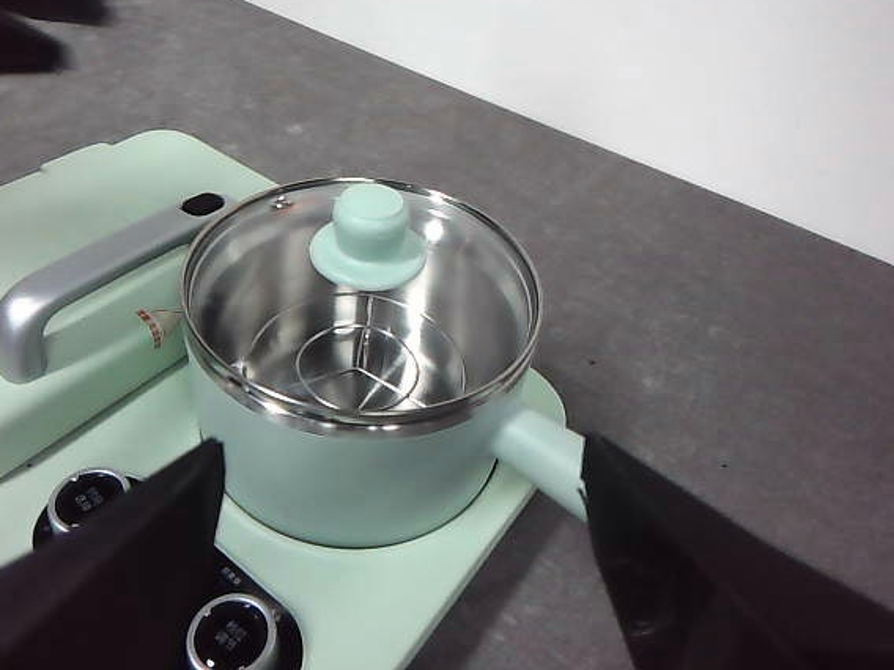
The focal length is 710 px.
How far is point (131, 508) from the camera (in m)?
0.095
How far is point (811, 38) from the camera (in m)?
0.578
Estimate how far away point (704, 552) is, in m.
0.083
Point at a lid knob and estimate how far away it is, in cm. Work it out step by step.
Position in the image: (367, 249)
Edge pixels: (341, 194), (383, 289)
Size in pixels = sqrt((383 - 341)^2 + (289 - 194)^2) = 104 px
Physical size ≈ 4.2 cm
Depth = focal length * physical size / size in pixels = 710 * 4.2 / 104 = 28.7 cm
